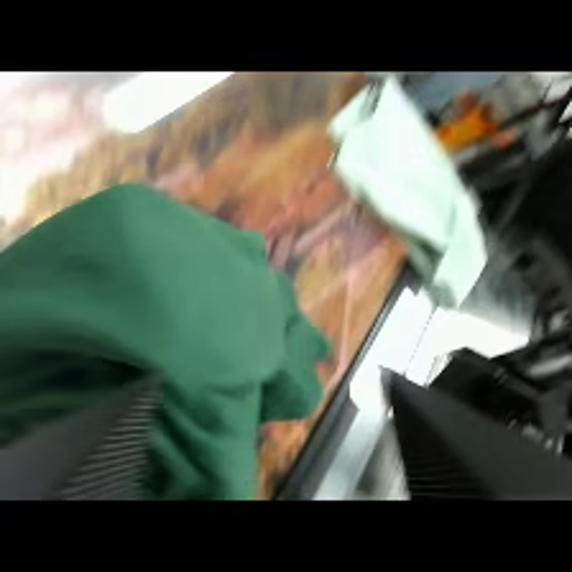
- Which one is more in the foreground, the surface at 31,146 or the surface at 335,453? Answer in JSON.
- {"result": "surface at 31,146"}
- How far from the camera would you say the surface at 44,218 is in inches? Answer in JSON.
- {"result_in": 18.9}
- Quick one: how much further out is the surface at 317,98 than the surface at 57,164 in inches? Answer in JSON.
- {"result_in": 12.2}
- Work out how far the surface at 325,384 is from the camera's viewpoint. Report lengths in inches. Answer in JSON.
- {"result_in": 26.6}
